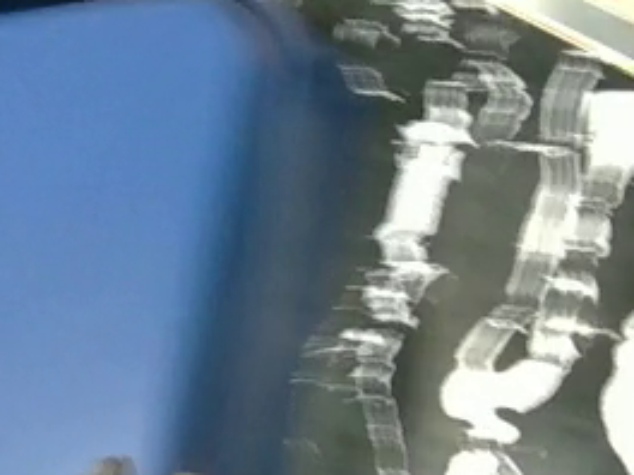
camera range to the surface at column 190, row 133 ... 224 millimetres
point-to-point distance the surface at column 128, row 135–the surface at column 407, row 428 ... 114 millimetres
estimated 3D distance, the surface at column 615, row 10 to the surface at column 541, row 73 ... 22 millimetres
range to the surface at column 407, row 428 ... 271 millimetres
